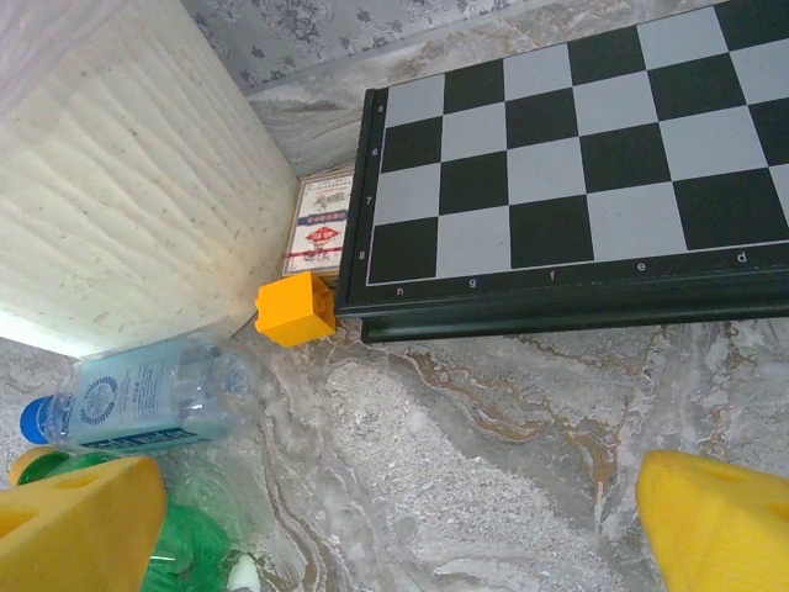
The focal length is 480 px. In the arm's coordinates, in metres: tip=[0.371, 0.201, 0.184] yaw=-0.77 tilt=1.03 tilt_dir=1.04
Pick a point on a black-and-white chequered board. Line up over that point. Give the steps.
Black-and-white chequered board: pixel (567, 160)
Spot straight below the gripper: (529, 537)
Offset right in the picture ≈ 0.055 m
Offset up in the picture ≈ 0.179 m
Picture right, in the arm's axes = (cos(yaw), sin(yaw)) = (cos(-0.77), sin(-0.77)) = (0.718, -0.696)
Picture up, in the arm's axes = (-sin(yaw), cos(yaw)) = (0.696, 0.718)
Move = offset right × picture right + offset up × picture up = 0.055 × (0.718, -0.696) + 0.179 × (0.696, 0.718) = (0.164, 0.090) m
Goal = tip + move = (0.371, 0.201) + (0.164, 0.090) = (0.535, 0.291) m
Length of the move = √(0.164² + 0.090²) = 0.187 m
Lined up before moving (within 0.02 m)? 0.187 ≥ 0.02, so no
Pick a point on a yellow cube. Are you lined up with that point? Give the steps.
Yellow cube: pixel (296, 308)
Spot straight below the gripper: (529, 537)
Offset right in the picture ≈ -0.114 m
Offset up in the picture ≈ 0.128 m
Picture right, in the arm's axes = (cos(yaw), sin(yaw)) = (cos(-0.77), sin(-0.77)) = (0.718, -0.696)
Picture up, in the arm's axes = (-sin(yaw), cos(yaw)) = (0.696, 0.718)
Move = offset right × picture right + offset up × picture up = -0.114 × (0.718, -0.696) + 0.128 × (0.696, 0.718) = (0.007, 0.171) m
Goal = tip + move = (0.371, 0.201) + (0.007, 0.171) = (0.378, 0.372) m
Length of the move = √(0.007² + 0.171²) = 0.171 m
Lined up (within 0.02 m)? 0.171 ≥ 0.02, so no
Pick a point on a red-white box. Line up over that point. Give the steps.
Red-white box: pixel (323, 228)
Spot straight below the gripper: (529, 537)
Offset right in the picture ≈ -0.105 m
Offset up in the picture ≈ 0.195 m
Picture right, in the arm's axes = (cos(yaw), sin(yaw)) = (cos(-0.77), sin(-0.77)) = (0.718, -0.696)
Picture up, in the arm's axes = (-sin(yaw), cos(yaw)) = (0.696, 0.718)
Move = offset right × picture right + offset up × picture up = -0.105 × (0.718, -0.696) + 0.195 × (0.696, 0.718) = (0.060, 0.213) m
Goal = tip + move = (0.371, 0.201) + (0.060, 0.213) = (0.431, 0.414) m
Length of the move = √(0.060² + 0.213²) = 0.221 m
Lined up before moving (within 0.02 m)? 0.221 ≥ 0.02, so no
